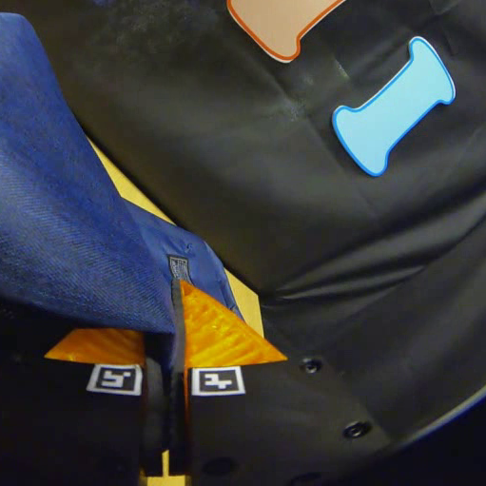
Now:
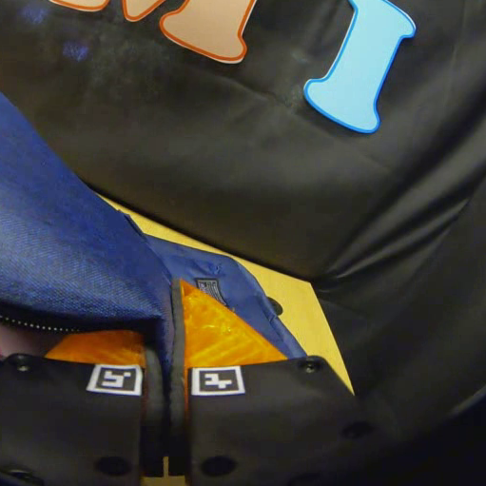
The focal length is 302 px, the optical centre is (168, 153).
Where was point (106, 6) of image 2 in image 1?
out of view
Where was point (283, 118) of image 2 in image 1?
[303, 131]
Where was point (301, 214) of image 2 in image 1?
[277, 227]
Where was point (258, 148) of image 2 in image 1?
[266, 151]
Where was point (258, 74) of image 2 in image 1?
[297, 81]
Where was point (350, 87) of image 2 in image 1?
[374, 127]
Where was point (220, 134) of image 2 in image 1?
[237, 124]
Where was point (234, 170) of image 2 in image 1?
[234, 164]
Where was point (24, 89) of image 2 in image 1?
[58, 14]
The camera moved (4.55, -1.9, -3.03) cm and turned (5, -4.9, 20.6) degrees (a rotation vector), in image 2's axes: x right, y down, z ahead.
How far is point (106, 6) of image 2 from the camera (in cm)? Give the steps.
Same point in image 1: out of view, so can't triangulate
Depth ≈ 44.0 cm
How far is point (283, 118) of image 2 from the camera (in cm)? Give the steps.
Same point in image 1: (303, 131)
Lens distortion: too large to triangulate
Depth ≈ 47.8 cm
